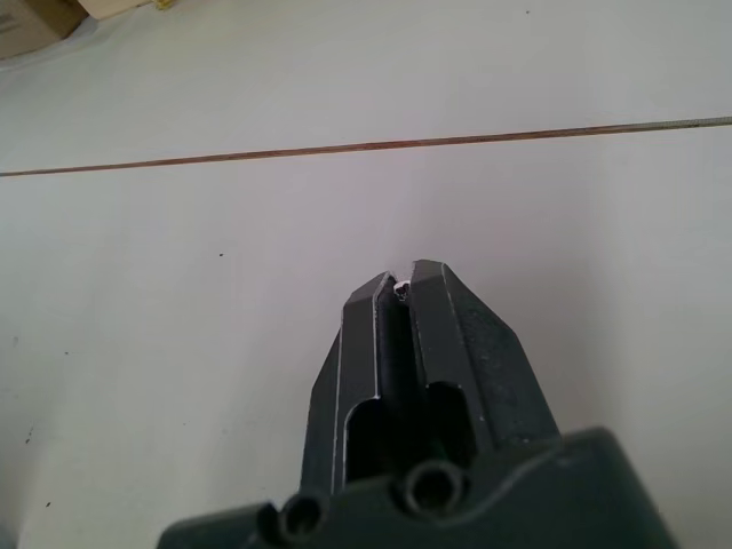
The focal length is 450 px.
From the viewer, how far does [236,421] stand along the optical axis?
12.7cm

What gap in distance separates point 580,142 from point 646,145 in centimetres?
1.7

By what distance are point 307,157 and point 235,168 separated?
3.7cm

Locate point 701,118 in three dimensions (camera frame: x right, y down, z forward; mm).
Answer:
(92, -42, 122)

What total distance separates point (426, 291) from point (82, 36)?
500 millimetres

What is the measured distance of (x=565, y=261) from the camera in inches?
4.50

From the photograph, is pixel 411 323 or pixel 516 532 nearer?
pixel 516 532

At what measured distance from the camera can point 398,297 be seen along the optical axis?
0.284 ft

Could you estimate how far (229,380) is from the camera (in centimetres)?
13.5

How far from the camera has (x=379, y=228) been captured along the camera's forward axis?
14.3 centimetres

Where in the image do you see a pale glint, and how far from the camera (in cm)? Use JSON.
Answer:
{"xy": [400, 288], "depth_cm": 8.7}

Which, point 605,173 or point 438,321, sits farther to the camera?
point 605,173

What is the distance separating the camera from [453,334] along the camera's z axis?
0.068m

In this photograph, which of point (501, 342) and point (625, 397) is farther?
point (625, 397)

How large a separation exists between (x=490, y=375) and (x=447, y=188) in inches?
3.53

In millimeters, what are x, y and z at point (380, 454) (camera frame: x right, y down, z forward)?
(2, 26, 64)

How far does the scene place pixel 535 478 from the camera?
5.1 cm

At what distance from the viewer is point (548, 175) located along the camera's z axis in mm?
130
